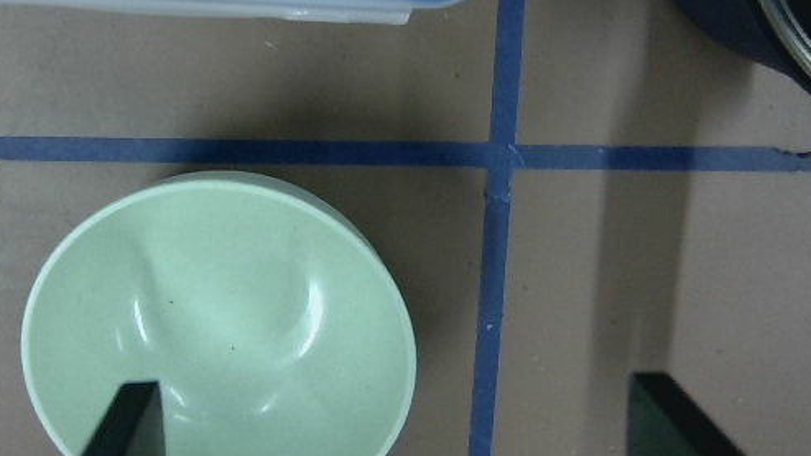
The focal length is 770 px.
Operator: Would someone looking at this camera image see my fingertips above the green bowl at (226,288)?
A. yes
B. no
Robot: B
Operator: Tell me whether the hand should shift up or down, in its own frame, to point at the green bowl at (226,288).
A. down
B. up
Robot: A
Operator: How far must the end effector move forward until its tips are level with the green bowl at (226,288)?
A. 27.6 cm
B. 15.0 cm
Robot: B
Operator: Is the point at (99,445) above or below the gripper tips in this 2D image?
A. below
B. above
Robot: A
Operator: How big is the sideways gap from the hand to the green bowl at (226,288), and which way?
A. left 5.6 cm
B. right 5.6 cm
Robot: A
